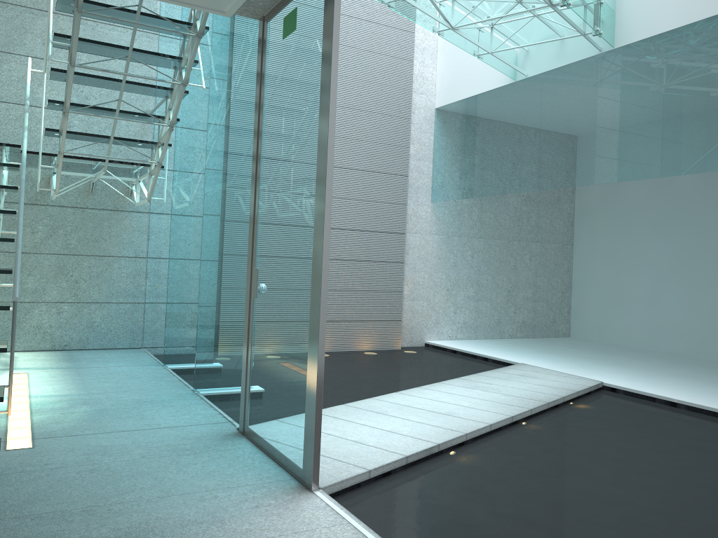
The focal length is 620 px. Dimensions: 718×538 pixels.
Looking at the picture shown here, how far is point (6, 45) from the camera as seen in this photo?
5028mm

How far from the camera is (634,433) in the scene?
3.58 metres

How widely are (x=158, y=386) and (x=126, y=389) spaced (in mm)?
200

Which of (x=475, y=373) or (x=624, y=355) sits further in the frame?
(x=624, y=355)

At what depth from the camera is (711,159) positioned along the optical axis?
4209mm

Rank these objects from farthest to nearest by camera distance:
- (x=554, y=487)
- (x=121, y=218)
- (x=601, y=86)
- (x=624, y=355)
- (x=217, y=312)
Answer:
(x=624, y=355) → (x=121, y=218) → (x=601, y=86) → (x=217, y=312) → (x=554, y=487)

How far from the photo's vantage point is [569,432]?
11.6ft

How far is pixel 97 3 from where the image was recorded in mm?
3470

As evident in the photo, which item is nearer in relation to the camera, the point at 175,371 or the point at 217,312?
the point at 217,312

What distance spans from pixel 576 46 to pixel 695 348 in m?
3.54

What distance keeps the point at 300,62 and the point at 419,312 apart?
4.72m

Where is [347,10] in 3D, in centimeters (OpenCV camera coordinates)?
(-12, -242, 634)

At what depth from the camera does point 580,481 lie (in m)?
2.71

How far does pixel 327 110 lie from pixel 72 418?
2084 mm

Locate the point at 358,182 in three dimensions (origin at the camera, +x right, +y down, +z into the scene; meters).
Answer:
(0.00, -0.67, 6.39)

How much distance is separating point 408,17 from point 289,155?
2358 mm

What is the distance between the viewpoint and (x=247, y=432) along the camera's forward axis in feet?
9.71

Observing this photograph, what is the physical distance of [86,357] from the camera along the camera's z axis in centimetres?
495

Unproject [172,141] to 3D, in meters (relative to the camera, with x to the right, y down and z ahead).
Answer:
(-1.46, -0.82, 4.84)

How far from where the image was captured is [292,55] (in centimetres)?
270

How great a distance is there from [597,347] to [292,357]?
559 cm

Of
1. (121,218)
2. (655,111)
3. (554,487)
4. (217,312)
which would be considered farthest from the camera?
(121,218)

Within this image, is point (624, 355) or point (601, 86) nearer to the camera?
point (601, 86)
